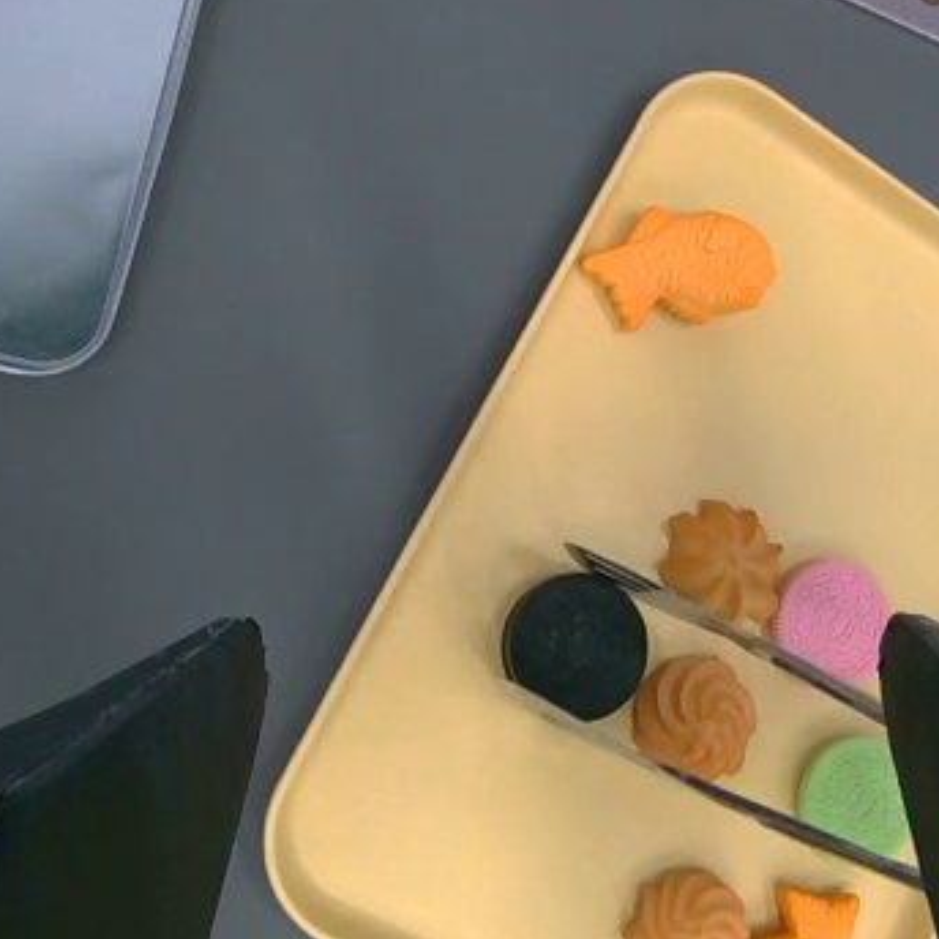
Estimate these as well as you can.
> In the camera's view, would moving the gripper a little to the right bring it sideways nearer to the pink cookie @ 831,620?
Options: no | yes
yes
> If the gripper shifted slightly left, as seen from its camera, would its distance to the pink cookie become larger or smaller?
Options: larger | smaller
larger
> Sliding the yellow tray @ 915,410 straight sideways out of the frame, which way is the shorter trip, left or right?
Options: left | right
right
